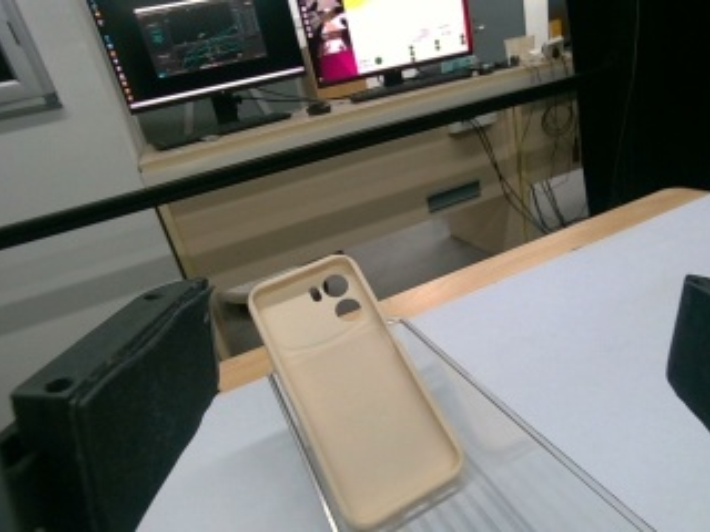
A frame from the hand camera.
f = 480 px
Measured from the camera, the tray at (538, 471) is 28 cm away.
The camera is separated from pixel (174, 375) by 8 cm.
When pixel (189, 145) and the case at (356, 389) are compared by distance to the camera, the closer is the case at (356, 389).
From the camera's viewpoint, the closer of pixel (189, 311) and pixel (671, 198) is pixel (189, 311).
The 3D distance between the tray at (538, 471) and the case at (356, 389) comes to 12 cm.
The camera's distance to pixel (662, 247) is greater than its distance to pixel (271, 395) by 7 cm.
